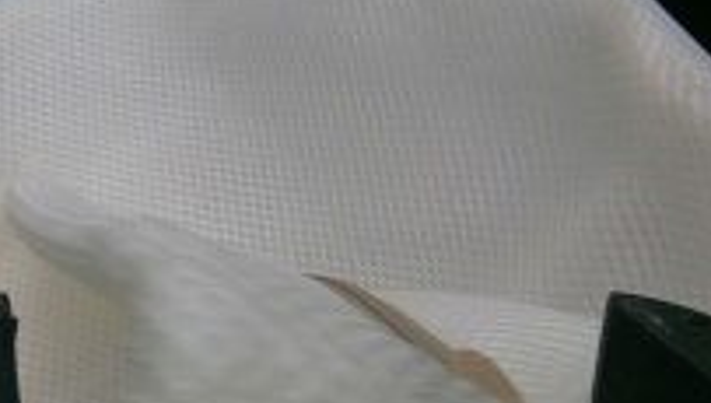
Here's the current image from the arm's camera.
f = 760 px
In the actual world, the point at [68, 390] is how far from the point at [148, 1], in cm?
16.5 centimetres
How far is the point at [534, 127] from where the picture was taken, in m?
0.303 metres
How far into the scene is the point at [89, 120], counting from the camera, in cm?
28.7 centimetres
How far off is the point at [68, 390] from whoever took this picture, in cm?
23.4 centimetres
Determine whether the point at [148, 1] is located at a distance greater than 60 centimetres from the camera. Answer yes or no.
no
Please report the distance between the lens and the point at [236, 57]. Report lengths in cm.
31.4 centimetres
